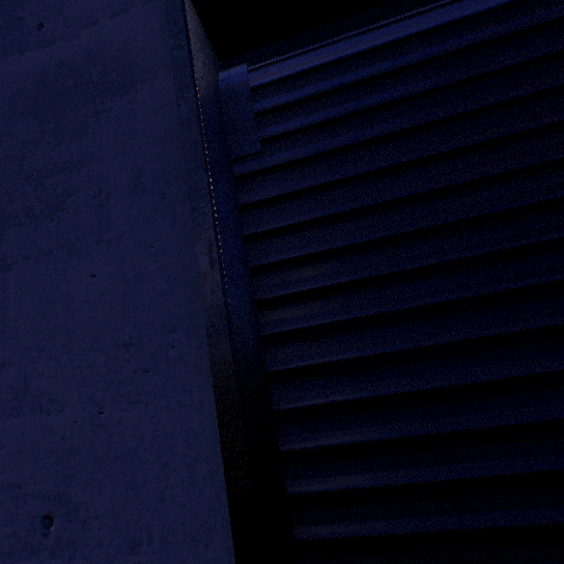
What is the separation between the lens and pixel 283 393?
1.23m

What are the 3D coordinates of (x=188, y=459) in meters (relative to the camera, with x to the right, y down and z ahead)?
(-0.27, 0.51, 0.97)

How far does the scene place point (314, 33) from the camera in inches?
60.7

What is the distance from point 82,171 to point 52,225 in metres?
0.23

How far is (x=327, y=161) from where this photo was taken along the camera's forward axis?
1.34m

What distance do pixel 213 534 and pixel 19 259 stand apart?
113 cm

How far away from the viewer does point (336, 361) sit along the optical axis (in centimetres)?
121

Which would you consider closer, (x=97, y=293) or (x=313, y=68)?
(x=97, y=293)

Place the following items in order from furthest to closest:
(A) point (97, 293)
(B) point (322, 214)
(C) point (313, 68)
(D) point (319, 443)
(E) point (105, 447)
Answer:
(C) point (313, 68), (B) point (322, 214), (D) point (319, 443), (A) point (97, 293), (E) point (105, 447)

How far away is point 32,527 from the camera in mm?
1016

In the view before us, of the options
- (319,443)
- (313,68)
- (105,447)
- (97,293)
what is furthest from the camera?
(313,68)

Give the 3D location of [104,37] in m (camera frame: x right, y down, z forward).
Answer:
(-0.73, -1.01, 1.28)

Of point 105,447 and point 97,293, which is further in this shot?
point 97,293

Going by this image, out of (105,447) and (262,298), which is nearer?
(105,447)

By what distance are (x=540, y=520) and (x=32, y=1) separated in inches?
109

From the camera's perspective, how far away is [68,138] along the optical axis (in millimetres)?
1231

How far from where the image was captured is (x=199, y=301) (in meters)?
1.03

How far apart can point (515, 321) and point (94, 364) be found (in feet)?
4.53

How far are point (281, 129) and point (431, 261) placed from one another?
81 cm

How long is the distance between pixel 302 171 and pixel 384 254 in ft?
1.54

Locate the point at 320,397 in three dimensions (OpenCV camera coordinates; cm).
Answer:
(14, 41, 121)

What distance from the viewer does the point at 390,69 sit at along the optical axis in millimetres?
1348

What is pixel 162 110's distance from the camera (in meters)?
1.17
